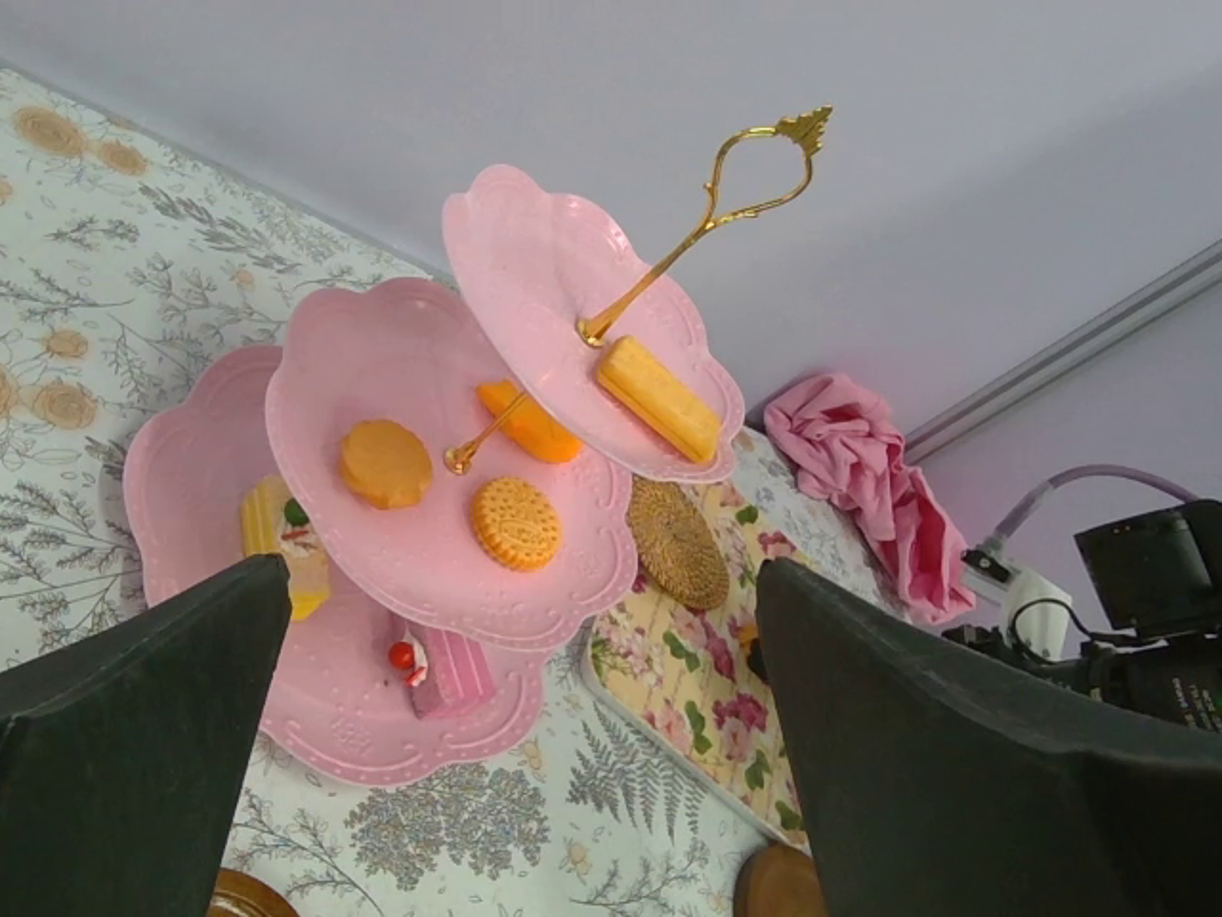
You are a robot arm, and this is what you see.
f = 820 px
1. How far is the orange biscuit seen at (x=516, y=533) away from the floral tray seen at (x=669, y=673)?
9.6 inches.
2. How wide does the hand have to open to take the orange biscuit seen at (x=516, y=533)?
1.8 inches.
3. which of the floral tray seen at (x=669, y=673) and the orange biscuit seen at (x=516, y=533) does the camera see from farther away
The floral tray.
